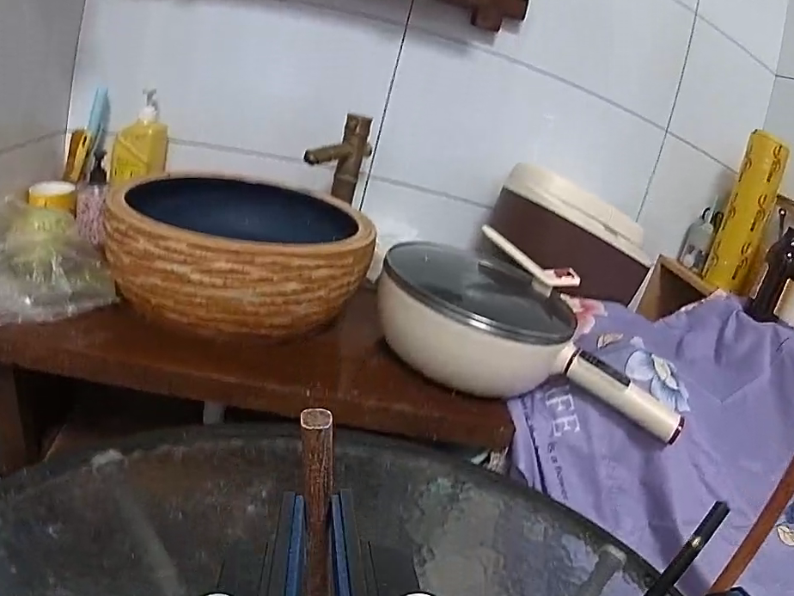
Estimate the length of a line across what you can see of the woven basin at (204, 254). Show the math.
Physical size ≈ 33.4 cm
Opposite edges: (105, 238), (364, 279)
Size in pixels = sqrt((364 - 105)^2 + (279 - 238)^2) = 262 px
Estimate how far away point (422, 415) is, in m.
0.623
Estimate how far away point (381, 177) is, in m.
0.932
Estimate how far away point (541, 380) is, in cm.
65.0
